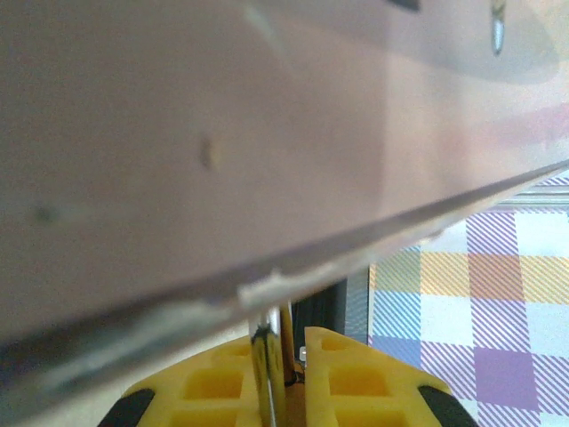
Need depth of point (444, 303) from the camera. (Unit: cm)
65.8
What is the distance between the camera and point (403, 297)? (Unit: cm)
68.5
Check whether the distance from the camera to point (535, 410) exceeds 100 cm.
no
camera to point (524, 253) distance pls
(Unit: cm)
65.3
